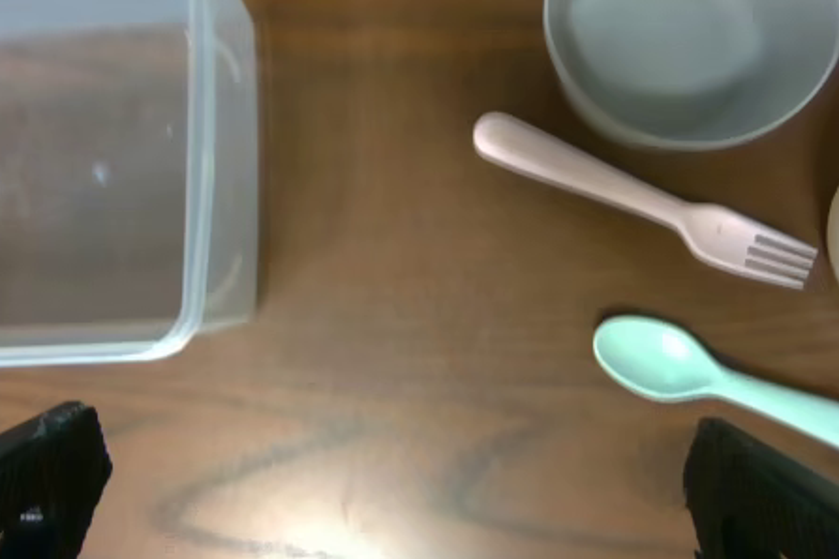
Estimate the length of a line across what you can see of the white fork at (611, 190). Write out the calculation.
Actual size ≈ 16.4 cm
Opposite edges: (475, 132), (808, 275)
Size in the image = sqrt((808 - 475)^2 + (275 - 132)^2) = 362 px
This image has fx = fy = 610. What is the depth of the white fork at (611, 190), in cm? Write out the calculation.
Depth = focal length * actual size / size in the image = 610 * 16.4 / 362 = 27.6 cm
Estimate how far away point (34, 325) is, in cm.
31.5
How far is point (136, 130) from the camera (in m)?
0.321
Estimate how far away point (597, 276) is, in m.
0.285
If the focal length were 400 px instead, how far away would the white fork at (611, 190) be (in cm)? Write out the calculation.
Depth = focal length * actual size / size in the image = 400 * 16.4 / 362 = 18.1 cm
